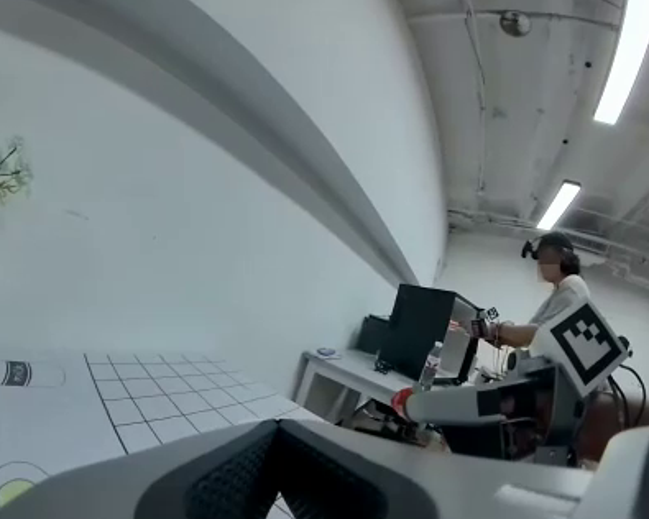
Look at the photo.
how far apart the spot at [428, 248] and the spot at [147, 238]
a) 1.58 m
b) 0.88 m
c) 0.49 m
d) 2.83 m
d) 2.83 m
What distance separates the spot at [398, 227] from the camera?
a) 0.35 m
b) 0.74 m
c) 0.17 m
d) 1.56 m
d) 1.56 m
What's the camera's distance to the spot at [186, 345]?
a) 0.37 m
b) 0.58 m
b) 0.58 m
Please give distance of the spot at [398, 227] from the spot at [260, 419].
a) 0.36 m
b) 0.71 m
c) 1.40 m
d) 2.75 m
c) 1.40 m
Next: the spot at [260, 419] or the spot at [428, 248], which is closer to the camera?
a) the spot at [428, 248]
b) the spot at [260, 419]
b) the spot at [260, 419]
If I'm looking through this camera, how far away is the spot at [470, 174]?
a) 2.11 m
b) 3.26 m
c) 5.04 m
b) 3.26 m
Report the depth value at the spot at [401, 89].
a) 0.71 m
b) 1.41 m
b) 1.41 m
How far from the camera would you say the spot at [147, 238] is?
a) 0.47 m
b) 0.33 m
a) 0.47 m
